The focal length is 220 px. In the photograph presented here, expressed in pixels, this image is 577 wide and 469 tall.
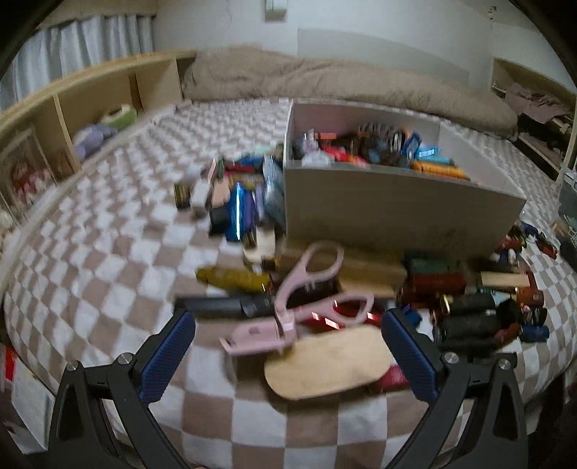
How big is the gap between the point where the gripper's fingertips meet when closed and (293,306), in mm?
49

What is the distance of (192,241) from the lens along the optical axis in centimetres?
24.6

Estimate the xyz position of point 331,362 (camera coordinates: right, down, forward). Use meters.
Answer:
(0.031, 0.078, 0.134)

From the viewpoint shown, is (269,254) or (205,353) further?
(269,254)

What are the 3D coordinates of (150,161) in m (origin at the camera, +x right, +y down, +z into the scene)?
(-0.309, -0.197, 0.410)

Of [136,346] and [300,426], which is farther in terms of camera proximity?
[136,346]

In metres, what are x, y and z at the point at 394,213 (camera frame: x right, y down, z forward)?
(0.098, -0.031, 0.182)

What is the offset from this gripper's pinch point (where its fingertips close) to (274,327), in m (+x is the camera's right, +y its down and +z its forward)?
(-0.008, 0.019, 0.012)

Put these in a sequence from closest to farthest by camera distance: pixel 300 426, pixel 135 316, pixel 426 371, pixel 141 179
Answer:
pixel 426 371, pixel 300 426, pixel 135 316, pixel 141 179

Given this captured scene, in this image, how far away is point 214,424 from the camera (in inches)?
4.65

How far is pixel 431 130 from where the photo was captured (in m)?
0.326

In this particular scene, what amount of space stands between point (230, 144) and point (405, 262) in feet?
1.455

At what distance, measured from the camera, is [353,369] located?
128mm

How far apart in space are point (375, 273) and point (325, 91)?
951 mm

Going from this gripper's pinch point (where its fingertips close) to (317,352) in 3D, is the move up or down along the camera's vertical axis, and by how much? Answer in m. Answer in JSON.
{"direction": "down", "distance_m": 0.038}

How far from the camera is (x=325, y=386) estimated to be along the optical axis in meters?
0.123

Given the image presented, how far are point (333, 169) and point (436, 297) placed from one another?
0.160m

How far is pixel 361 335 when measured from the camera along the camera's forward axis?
5.72 inches

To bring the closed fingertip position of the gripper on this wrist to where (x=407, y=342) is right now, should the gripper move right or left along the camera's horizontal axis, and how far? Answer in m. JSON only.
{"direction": "right", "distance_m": 0.051}

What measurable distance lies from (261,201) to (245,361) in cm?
18.3

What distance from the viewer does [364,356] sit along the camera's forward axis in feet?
0.441

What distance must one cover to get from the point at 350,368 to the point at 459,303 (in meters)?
0.135

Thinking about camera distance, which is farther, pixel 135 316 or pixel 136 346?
pixel 135 316

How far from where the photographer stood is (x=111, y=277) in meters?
0.194

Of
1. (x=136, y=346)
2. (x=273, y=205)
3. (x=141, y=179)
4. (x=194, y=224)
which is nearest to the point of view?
(x=136, y=346)

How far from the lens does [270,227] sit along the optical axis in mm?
253

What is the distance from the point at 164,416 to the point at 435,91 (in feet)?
4.381
